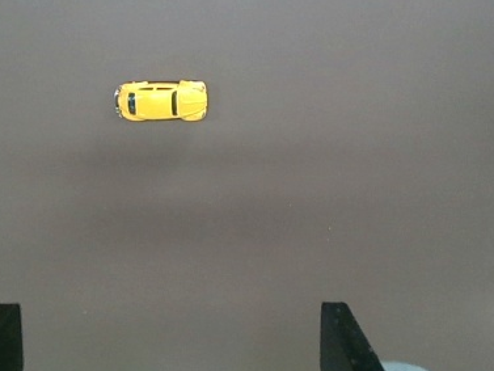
> How wide should I open the fingers to get around the yellow beetle car?
0.045 meters
> What is the distance between the camera and the yellow beetle car?
0.589 meters
> Okay, and how long is the yellow beetle car?
0.109 meters
